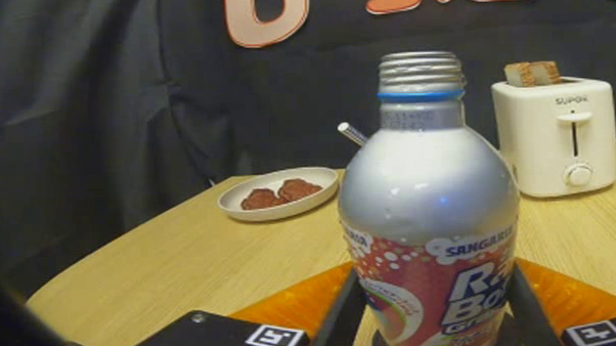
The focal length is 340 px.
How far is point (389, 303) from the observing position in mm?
118

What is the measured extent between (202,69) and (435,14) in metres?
0.774

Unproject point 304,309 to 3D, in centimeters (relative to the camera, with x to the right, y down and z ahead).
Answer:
(-0.5, 5.6, 11.2)

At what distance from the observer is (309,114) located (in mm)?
933

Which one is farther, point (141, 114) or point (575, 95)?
point (141, 114)

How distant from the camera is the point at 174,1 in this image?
0.969 metres

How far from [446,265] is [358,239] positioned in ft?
0.101

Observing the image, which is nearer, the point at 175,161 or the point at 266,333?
the point at 266,333

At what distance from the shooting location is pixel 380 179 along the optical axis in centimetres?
10.1

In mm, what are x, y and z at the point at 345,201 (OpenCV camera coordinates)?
(12, 11, 112)

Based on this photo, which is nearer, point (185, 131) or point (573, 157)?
point (573, 157)

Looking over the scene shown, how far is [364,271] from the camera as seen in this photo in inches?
4.64

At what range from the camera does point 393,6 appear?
2.263 feet

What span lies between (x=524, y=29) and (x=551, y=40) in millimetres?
68

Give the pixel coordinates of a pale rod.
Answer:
[352,134]

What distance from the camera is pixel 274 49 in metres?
0.904

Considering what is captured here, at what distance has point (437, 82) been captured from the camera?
93mm

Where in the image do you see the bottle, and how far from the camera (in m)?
[428,216], 0.092 m

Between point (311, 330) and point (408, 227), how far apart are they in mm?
50
